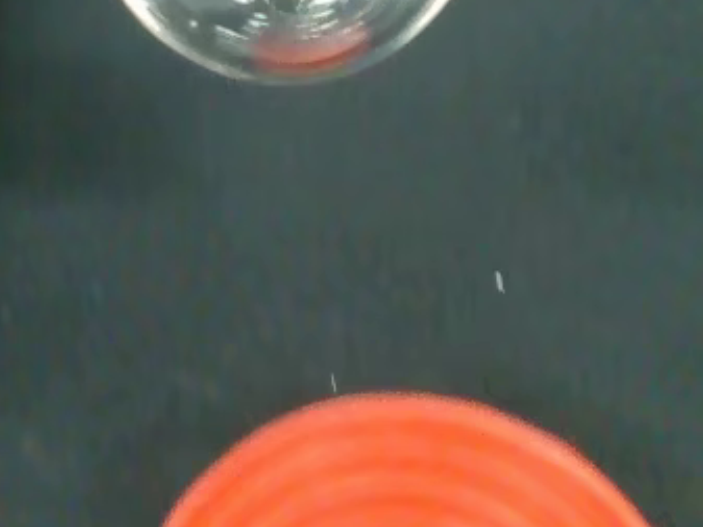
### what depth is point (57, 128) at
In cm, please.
33.6

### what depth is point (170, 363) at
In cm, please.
30.1

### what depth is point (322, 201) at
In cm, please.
32.7

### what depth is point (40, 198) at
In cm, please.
32.3

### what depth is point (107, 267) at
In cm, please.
31.4

